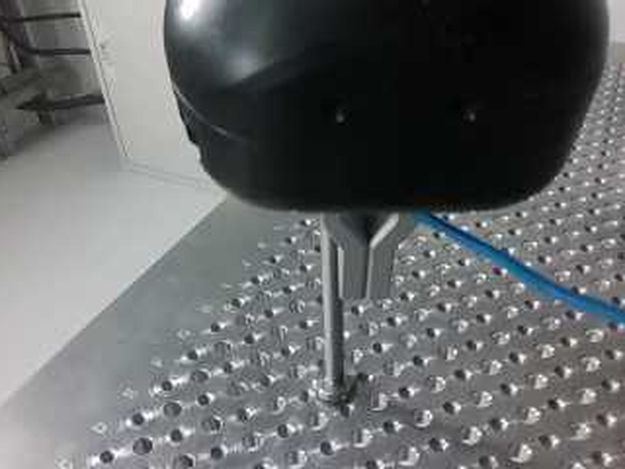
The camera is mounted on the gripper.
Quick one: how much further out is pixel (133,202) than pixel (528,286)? 133.4 cm
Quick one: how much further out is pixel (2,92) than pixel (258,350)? 153.4 cm
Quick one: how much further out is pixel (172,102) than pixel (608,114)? 107.0 cm
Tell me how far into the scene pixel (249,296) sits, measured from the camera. 31.9 cm
